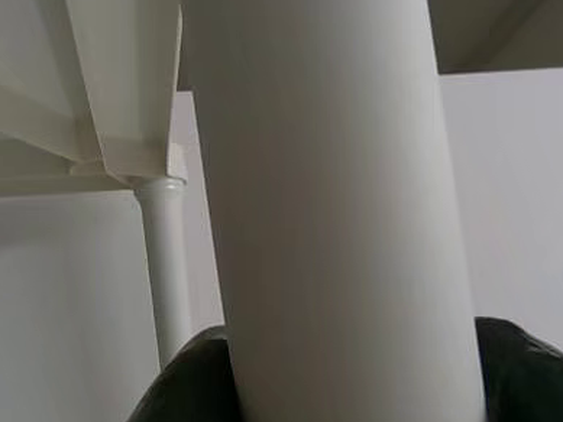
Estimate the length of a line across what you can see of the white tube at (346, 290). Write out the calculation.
Physical size ≈ 3.1 cm
Edges: (225, 308), (464, 274)
Size in pixels = √((464 − 225)² + (308 − 274)²) = 241 px
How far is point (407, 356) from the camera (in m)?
0.067
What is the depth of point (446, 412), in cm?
6.8
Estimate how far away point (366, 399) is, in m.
0.066
